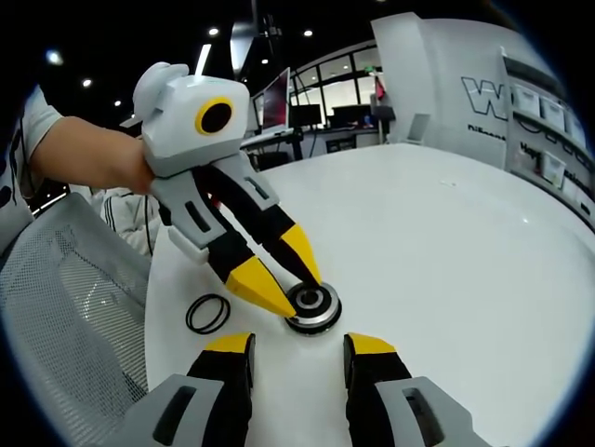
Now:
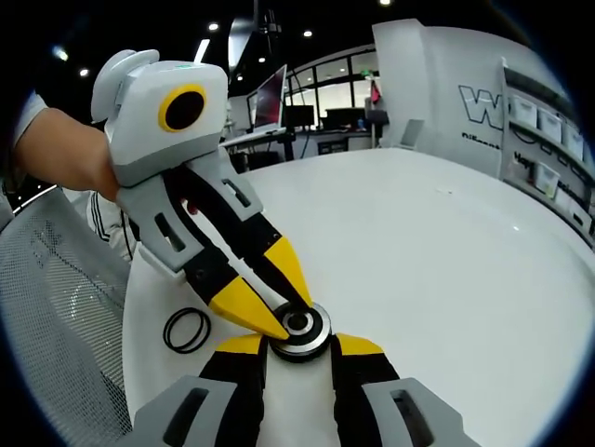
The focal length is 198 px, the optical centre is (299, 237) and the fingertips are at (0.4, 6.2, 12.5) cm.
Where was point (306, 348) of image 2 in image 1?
[317, 320]
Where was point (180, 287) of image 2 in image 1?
[202, 268]
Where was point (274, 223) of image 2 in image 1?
[288, 214]
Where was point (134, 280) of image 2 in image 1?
[155, 272]
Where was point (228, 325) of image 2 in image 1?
[245, 306]
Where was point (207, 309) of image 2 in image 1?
[226, 292]
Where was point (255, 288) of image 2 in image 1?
[269, 268]
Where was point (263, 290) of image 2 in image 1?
[277, 270]
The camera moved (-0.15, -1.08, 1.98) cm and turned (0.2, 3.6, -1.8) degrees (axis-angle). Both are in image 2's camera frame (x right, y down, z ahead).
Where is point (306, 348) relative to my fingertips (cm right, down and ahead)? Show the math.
In image 1: (317, 320)
Lens distortion: too large to triangulate
Estimated depth: about 10.2 cm
Right of the camera: about 0.4 cm
Down from the camera: about 6.4 cm
From the fingertips = (right, down, depth) - fingertips = (0.4, 6.4, 10.2) - (0.4, 6.2, 12.5) = (0.0, 0.2, -2.3) cm
Between the fingers? yes
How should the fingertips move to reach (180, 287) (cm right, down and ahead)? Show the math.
In image 1: (202, 268)
Lens distortion: too large to triangulate
Estimated depth: about 17.6 cm
Right of the camera: about -12.5 cm
Down from the camera: about 5.2 cm
From the fingertips = (right, down, depth) - fingertips = (-12.5, 5.2, 17.6) - (0.4, 6.2, 12.5) = (-12.9, -1.0, 5.1) cm
Between the fingers? no
